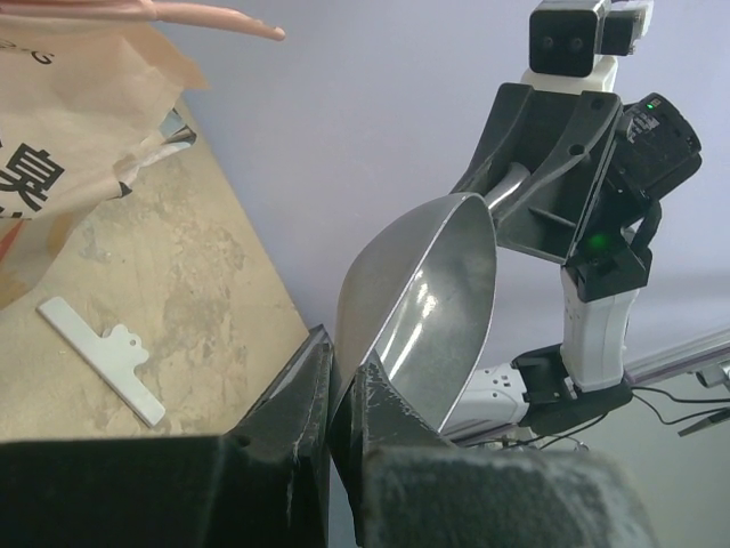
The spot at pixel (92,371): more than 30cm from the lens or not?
yes
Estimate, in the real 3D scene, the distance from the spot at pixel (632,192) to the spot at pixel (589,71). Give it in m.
0.106m
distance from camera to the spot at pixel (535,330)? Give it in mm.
758mm
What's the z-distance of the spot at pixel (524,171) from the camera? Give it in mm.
269mm
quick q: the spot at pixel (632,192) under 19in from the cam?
yes
